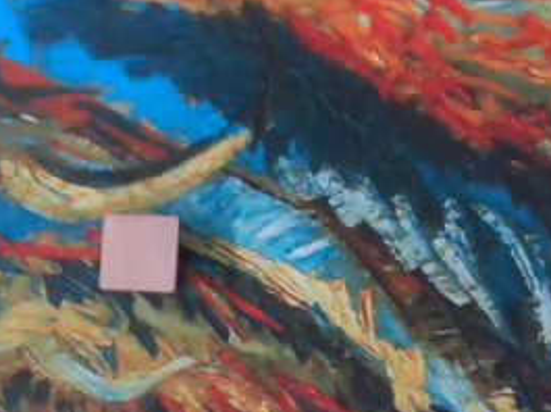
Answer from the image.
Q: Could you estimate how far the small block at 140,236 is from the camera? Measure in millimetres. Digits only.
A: 363
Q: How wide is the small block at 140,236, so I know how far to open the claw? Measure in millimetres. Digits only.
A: 29
